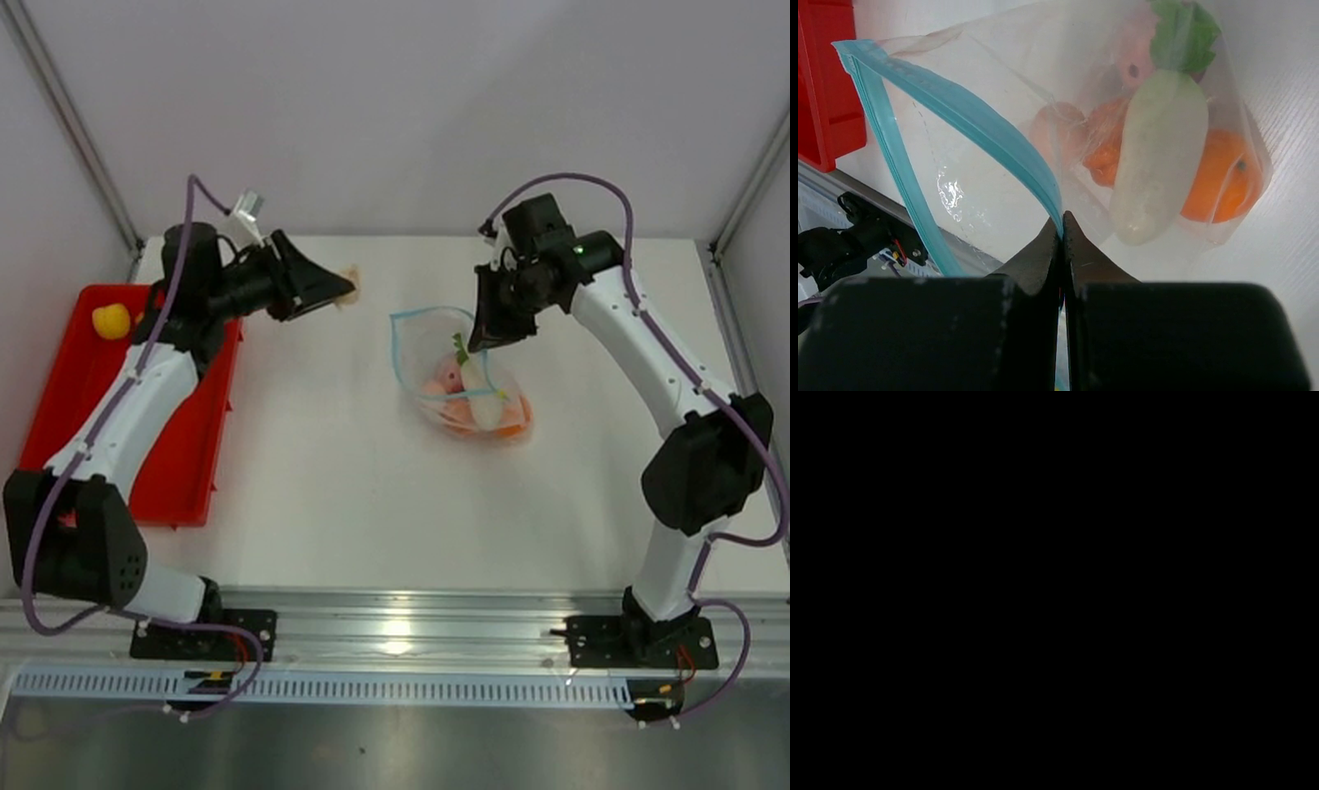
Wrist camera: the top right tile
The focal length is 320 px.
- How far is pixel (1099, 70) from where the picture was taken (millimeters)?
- Looks like 322 mm.
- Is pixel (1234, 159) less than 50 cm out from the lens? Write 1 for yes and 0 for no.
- 1
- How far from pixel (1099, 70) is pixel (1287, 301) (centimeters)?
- That's roughly 32.0 cm.
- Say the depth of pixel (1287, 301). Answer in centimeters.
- Around 32.3 cm.
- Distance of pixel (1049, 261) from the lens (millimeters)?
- Around 89 mm.
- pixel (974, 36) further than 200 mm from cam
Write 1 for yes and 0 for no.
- 1
